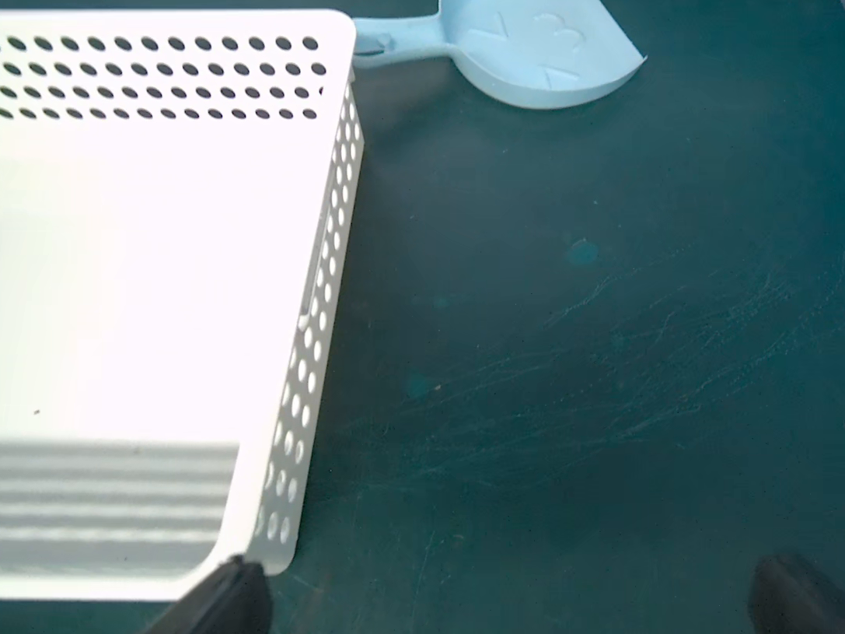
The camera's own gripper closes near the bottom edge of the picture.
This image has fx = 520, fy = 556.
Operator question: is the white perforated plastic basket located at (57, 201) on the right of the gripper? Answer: nope
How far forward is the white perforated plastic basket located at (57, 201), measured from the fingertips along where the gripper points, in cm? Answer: 24.9 centimeters
